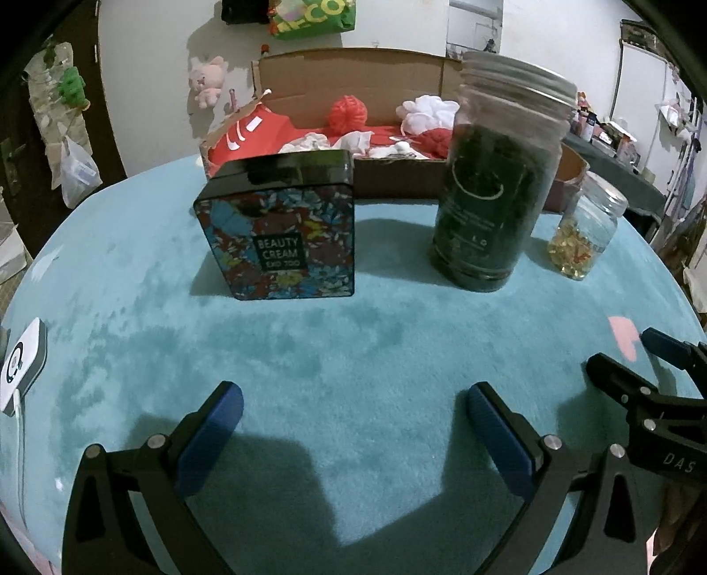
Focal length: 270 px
Between the point at [317, 498] and the point at [420, 217], what's the distance (centimetres)? Tell me briefly.
Answer:
Looks like 18.4 cm.
what's the gap in depth from the point at [204, 201] to the point at [491, 324]
Give it in centimetres. Tell me briefly.
Answer:
4.0 cm.
Is distance camera to the point at [358, 469] smaller than 19 cm?
Answer:
Yes.
Distance from the point at [204, 201] to the point at [491, 324] (centimetres)? Tell me briefly.
Answer:
Somewhere around 14.5 cm.
At what distance from the camera does the point at [214, 108] appear (centimetres)? Tell me briefly.
Answer:
I'd estimate 88.0 cm.
i need the depth for the point at [420, 217]
Give it in centimetres. Tell me briefly.
Answer:
The camera is 18.8 cm from the point at [420, 217].
depth of the point at [126, 282]
Give it in centimetres. Tell me briefly.
Answer:
Around 14.7 cm.
